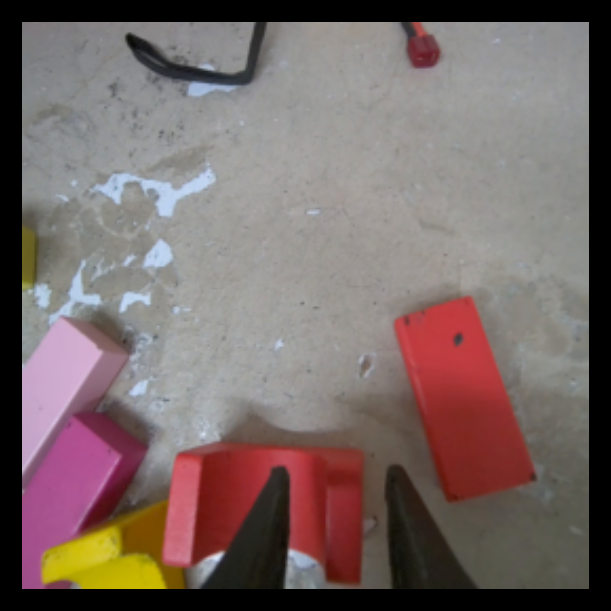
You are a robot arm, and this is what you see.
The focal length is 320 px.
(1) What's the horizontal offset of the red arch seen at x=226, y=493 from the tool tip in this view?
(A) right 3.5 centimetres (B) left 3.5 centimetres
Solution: B
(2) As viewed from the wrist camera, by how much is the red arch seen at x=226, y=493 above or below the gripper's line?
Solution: Down 1.2 centimetres.
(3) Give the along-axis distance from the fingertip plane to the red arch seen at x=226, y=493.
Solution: 0.6 centimetres.
